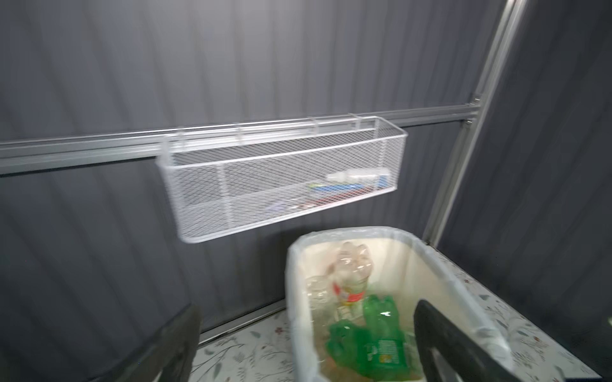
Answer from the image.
Q1. distance left right from fingers to the bin @ [411, 276]?
(1) 0.196 metres right
(2) 0.196 metres left
A1. 1

Q2. Along the approach axis only, how far from the fingertips to the bin @ [411, 276]?
(1) 0.223 metres
(2) 0.353 metres
(3) 0.089 metres
(4) 0.140 metres
A2. 1

